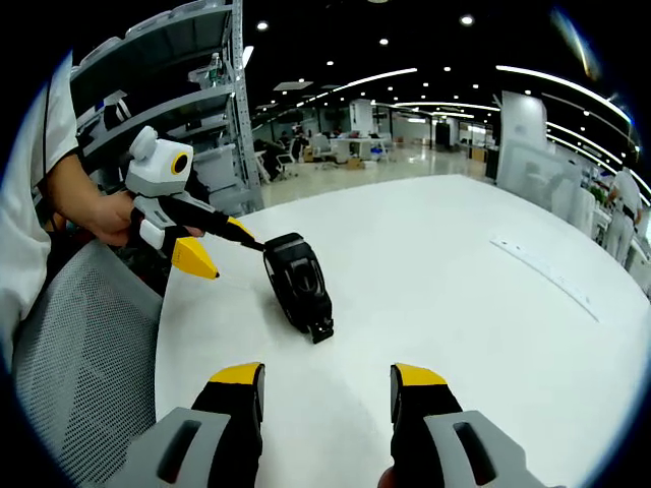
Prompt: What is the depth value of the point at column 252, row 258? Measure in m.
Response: Roughly 0.369 m.

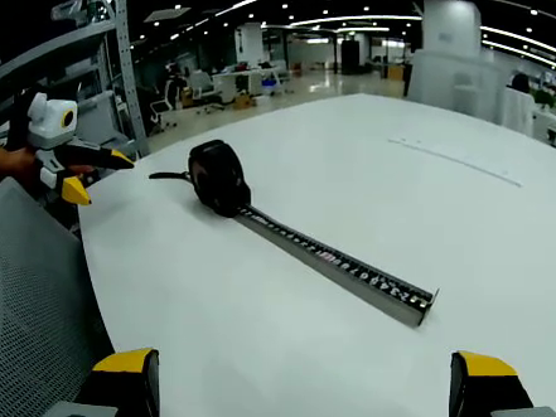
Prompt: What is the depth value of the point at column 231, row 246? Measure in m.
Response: Roughly 0.272 m.

